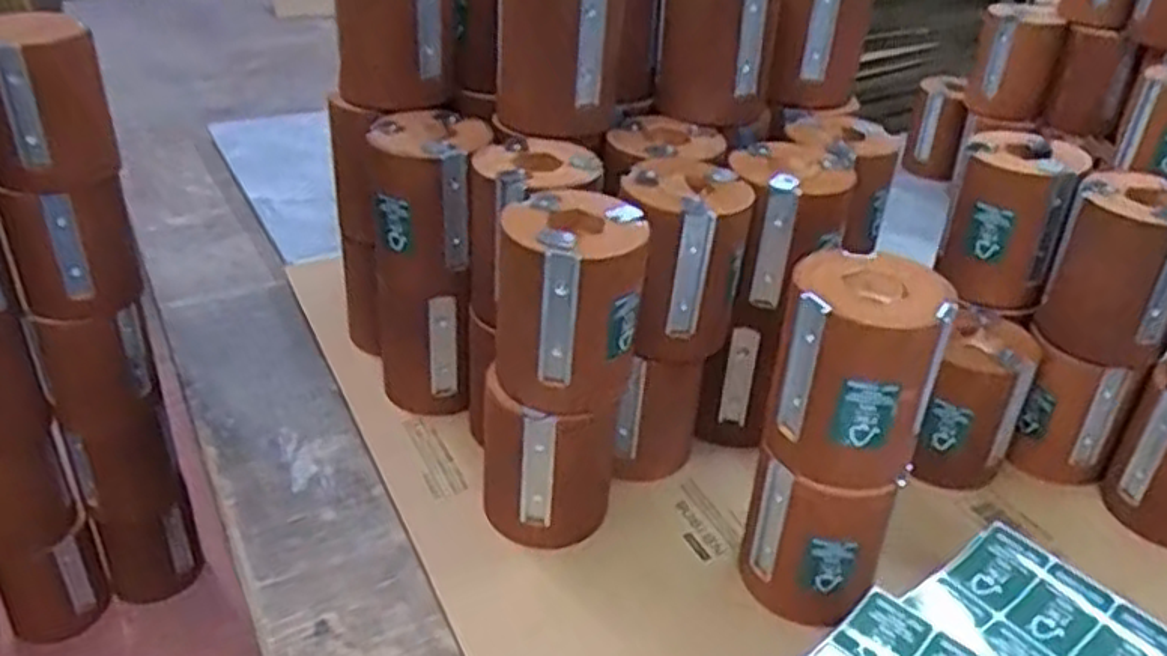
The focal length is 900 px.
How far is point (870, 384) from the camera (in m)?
0.435
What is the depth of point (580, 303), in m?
0.467
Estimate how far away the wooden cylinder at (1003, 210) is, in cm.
63.4
